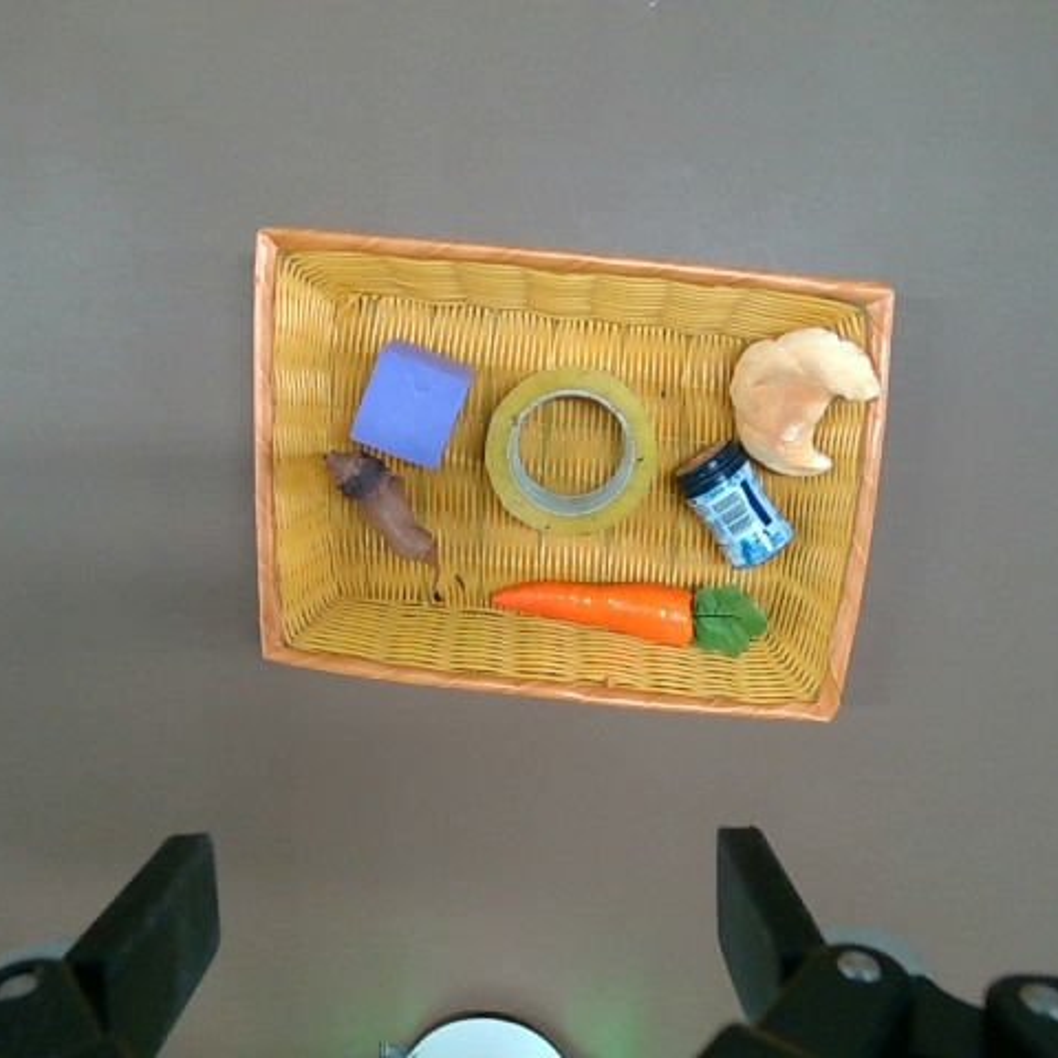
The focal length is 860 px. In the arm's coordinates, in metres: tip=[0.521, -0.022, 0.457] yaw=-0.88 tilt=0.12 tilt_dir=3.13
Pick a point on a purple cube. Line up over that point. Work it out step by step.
Purple cube: at (415, 395)
Going straight down, the gripper lands at: (552, 485)
Gap right in the image ≈ -0.083 m
Gap up in the image ≈ 0.067 m
Image right, in the arm's axes = (cos(yaw), sin(yaw)) = (cos(-0.88), sin(-0.88)) = (0.637, -0.771)
Image up, in the arm's axes = (-sin(yaw), cos(yaw)) = (0.771, 0.637)
Move = gap right × image right + gap up × image up = -0.083 × (0.637, -0.771) + 0.067 × (0.771, 0.637) = (-0.001, 0.107) m
New position = tip + move = (0.521, -0.022) + (-0.001, 0.107) = (0.520, 0.085) m
Distance to move = √((-0.001)² + 0.107²) = 0.107 m
Lined up already (within 0.02 m)? 0.107 ≥ 0.02, so no
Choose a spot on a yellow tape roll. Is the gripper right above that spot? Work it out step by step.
Yellow tape roll: at (591, 512)
Going straight down, the gripper lands at: (552, 485)
Gap right in the image ≈ 0.027 m
Gap up in the image ≈ -0.012 m
Image right, in the arm's axes = (cos(yaw), sin(yaw)) = (cos(-0.88), sin(-0.88)) = (0.637, -0.771)
Image up, in the arm's axes = (-sin(yaw), cos(yaw)) = (0.771, 0.637)
Move = gap right × image right + gap up × image up = 0.027 × (0.637, -0.771) + (-0.012) × (0.771, 0.637) = (0.008, -0.028) m
New position = tip + move = (0.521, -0.022) + (0.008, -0.028) = (0.529, -0.050) m
Distance to move = √(0.008² + (-0.028)²) = 0.029 m
Lined up (within 0.02 m)? 0.029 ≥ 0.02, so no
